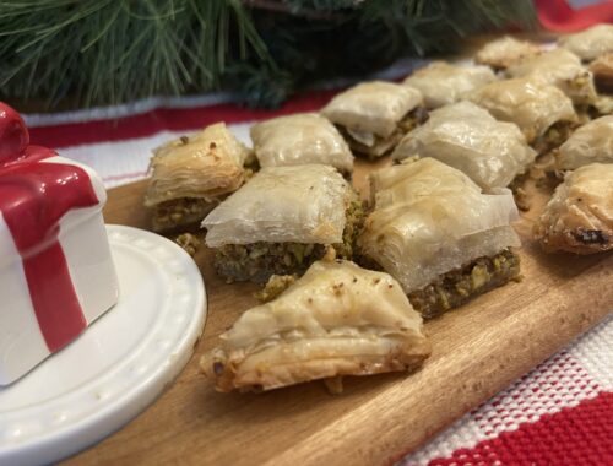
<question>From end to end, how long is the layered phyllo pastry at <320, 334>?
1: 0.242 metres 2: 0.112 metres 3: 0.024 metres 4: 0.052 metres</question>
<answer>4</answer>
